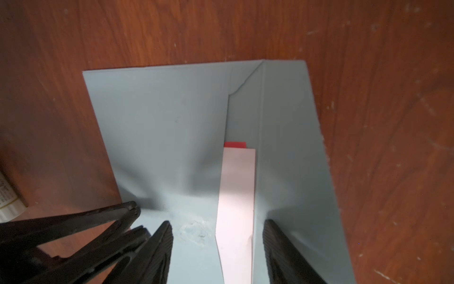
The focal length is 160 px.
If the envelope got shoved away from the letter, would it move to the right from the camera's view?
no
If the arm swaps the places of the letter and the envelope, which way does the envelope travel in the image, left or right?
right
Counting pixel rows from the top of the image, which of the envelope or the letter has the lower row index?
the envelope
